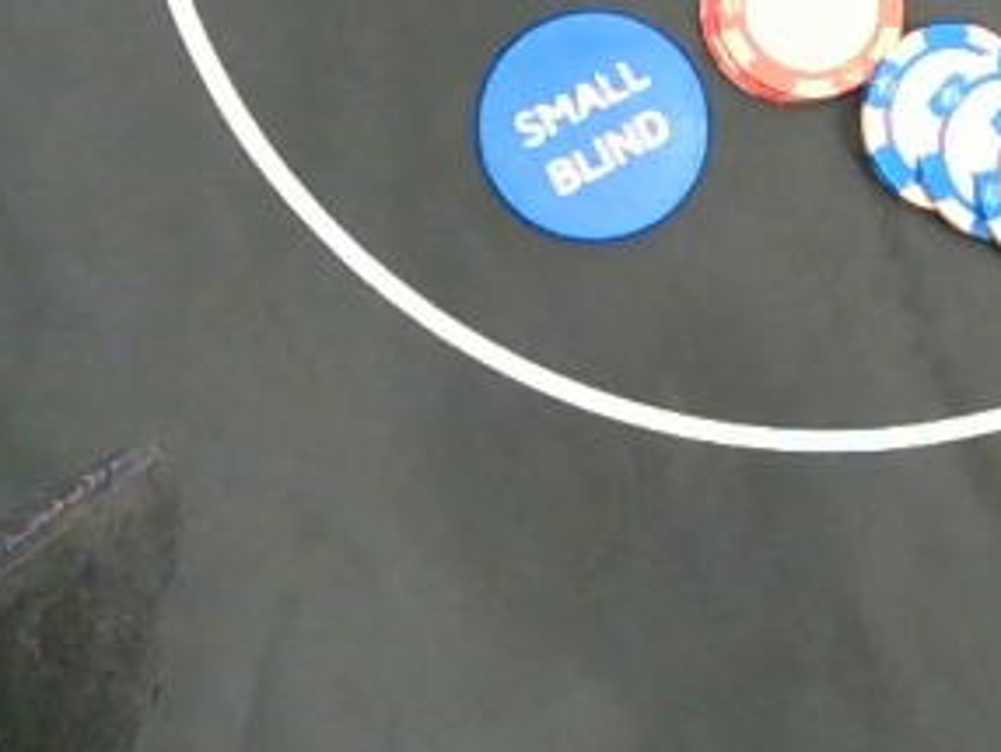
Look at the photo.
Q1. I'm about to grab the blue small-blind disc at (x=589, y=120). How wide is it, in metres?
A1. 0.049 m

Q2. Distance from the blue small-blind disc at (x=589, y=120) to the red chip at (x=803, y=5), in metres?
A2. 0.051 m

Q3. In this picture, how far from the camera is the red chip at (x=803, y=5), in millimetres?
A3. 316 mm

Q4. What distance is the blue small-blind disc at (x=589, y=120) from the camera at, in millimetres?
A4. 318 mm

